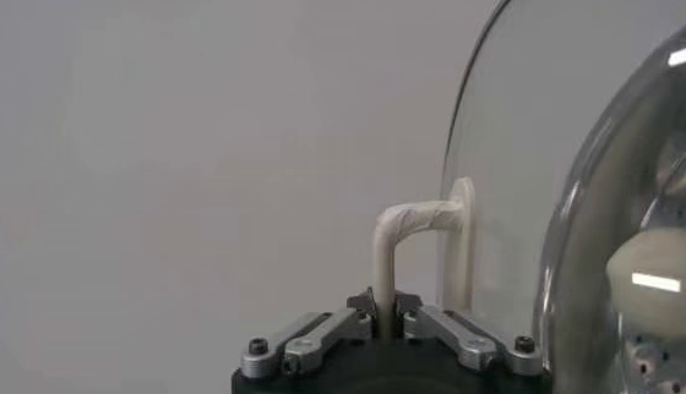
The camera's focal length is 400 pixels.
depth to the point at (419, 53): 51.5 centimetres.
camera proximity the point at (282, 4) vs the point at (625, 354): The point at (625, 354).
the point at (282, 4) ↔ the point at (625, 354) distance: 52.3 centimetres.
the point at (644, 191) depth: 29.6 centimetres.
